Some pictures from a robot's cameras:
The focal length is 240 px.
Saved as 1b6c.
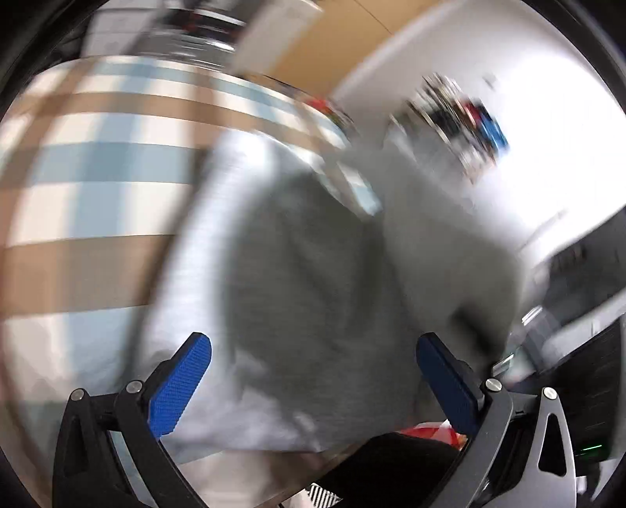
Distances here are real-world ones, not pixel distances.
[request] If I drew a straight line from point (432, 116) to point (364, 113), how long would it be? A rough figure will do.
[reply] 0.8m
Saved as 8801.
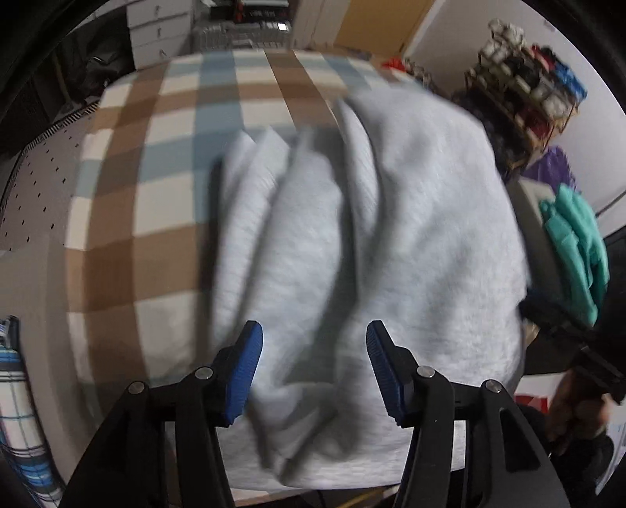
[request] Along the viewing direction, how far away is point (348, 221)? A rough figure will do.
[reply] 0.2m
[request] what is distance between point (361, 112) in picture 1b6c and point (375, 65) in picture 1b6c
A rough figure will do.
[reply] 0.6m
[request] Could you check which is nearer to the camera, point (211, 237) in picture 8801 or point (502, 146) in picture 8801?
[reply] Point (211, 237) in picture 8801
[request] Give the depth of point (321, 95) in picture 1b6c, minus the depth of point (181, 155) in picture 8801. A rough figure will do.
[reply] 1.7m
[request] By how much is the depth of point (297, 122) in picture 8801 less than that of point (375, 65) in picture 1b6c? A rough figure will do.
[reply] 1.3m
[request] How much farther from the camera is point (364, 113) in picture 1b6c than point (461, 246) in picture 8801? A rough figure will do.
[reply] 1.6m
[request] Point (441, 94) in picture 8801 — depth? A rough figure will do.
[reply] 1.3m
